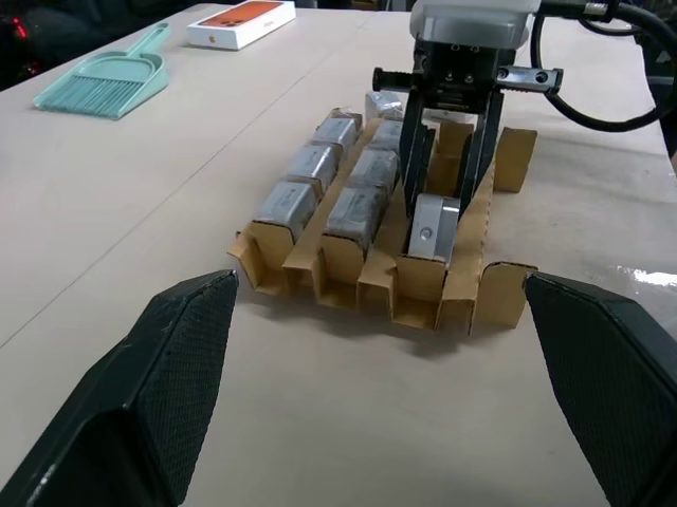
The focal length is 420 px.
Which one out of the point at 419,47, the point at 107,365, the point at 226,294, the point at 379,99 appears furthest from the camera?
the point at 379,99

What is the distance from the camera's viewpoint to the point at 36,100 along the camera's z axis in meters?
0.53

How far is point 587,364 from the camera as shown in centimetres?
7.5

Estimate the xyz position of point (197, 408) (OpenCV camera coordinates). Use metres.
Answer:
(-0.026, 0.028, 0.075)

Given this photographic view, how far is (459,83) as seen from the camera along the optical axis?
217 mm

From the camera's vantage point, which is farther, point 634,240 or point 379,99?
point 379,99

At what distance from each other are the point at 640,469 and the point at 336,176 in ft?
0.81

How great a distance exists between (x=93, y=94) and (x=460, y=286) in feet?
1.77

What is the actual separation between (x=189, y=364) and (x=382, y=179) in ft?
0.68

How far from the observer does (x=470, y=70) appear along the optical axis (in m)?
0.21

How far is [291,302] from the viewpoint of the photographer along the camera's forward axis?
0.813ft

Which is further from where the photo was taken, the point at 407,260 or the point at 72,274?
the point at 72,274

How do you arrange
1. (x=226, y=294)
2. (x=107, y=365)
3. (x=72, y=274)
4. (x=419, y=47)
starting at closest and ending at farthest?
(x=107, y=365)
(x=226, y=294)
(x=419, y=47)
(x=72, y=274)

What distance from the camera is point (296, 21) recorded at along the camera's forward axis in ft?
2.33

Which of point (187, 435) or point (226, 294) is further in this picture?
point (226, 294)

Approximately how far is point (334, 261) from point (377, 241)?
27mm

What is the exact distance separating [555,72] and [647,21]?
59mm

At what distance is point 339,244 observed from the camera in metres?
0.23

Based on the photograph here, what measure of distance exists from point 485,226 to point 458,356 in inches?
3.06

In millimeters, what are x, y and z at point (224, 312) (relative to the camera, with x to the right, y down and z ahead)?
(-26, 13, 92)

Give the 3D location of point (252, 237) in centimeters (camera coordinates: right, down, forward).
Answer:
(-5.1, -1.0, 24.5)

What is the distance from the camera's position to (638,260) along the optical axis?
0.25 meters

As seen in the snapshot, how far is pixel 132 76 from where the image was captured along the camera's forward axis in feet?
1.80
